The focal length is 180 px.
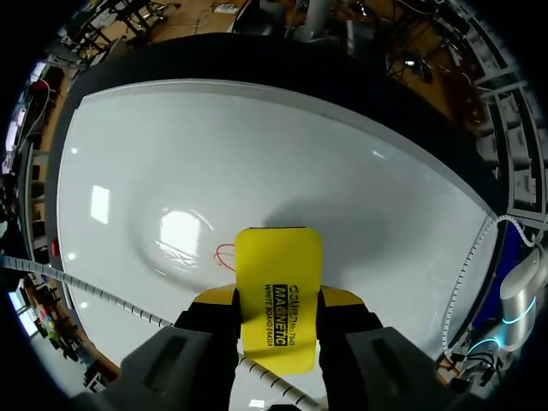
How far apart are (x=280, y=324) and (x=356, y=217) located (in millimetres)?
104

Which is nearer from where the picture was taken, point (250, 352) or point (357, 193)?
point (250, 352)

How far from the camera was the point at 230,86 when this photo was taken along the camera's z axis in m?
0.13

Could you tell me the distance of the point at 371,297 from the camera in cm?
15.3

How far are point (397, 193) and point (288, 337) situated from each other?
15.0 cm

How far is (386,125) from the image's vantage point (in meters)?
0.14

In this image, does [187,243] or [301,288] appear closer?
[301,288]

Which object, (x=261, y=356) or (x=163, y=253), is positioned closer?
(x=261, y=356)

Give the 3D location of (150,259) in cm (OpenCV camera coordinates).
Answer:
(-12.9, 5.0, 14.3)

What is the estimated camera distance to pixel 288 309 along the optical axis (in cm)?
8.9

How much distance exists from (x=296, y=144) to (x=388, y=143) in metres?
0.09

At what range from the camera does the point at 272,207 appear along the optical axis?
14.2cm

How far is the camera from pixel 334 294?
88 mm

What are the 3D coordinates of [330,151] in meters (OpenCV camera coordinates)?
(0.043, -0.047, 0.138)

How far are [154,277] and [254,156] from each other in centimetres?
15.8

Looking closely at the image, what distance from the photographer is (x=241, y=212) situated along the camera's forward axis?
14.1 centimetres

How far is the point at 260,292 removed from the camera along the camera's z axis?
0.09 m
